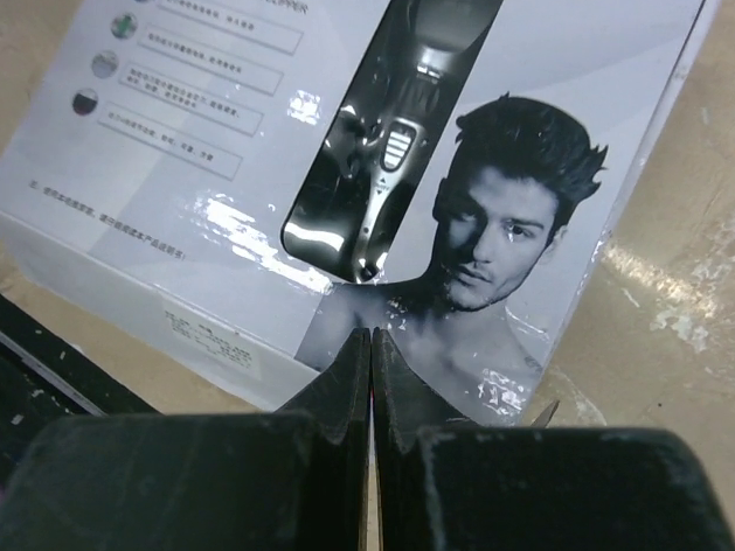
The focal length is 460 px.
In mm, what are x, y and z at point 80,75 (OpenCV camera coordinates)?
(-134, -93, 216)

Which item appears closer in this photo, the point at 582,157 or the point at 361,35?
the point at 582,157

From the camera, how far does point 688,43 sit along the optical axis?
0.180m

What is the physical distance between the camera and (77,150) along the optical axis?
0.690 feet

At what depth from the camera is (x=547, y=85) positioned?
0.596 feet

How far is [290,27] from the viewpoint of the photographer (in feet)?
0.665

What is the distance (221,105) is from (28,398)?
0.293 m

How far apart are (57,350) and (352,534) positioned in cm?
36.1

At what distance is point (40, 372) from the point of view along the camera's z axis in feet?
1.138

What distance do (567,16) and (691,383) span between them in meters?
0.195

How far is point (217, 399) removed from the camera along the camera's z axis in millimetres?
313

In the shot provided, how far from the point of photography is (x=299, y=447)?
0.034 metres

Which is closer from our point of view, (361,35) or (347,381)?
(347,381)

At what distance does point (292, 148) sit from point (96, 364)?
252 millimetres

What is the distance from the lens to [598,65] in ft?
0.597

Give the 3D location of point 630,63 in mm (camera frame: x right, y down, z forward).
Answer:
(105, -85, 181)

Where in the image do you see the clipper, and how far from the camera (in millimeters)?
(390, 150), 187 millimeters
